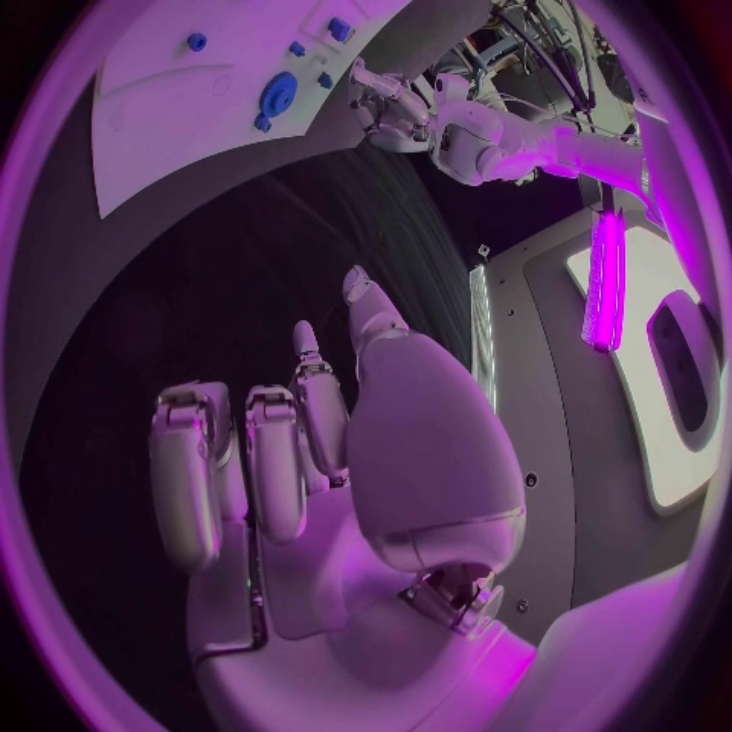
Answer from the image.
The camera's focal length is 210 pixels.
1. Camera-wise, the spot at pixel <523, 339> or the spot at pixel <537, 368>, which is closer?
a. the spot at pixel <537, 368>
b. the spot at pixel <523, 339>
a
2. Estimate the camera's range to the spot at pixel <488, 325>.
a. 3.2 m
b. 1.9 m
b
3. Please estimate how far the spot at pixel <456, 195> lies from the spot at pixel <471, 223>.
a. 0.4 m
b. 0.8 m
a
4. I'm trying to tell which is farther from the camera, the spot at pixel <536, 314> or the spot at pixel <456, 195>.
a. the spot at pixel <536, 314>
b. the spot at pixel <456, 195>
b
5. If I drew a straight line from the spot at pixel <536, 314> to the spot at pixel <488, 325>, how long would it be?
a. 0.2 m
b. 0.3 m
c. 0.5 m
c
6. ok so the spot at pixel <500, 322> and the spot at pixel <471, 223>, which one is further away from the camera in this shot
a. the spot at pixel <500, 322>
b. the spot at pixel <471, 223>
b
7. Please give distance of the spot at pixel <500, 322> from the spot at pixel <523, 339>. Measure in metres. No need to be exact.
0.4 m
